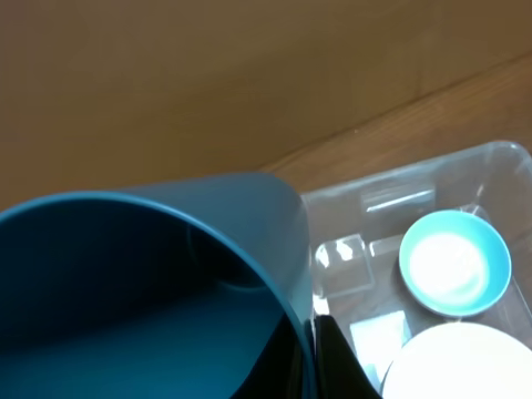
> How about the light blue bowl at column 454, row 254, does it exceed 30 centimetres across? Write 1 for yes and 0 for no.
0
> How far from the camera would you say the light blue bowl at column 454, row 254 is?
Around 0.445 metres.
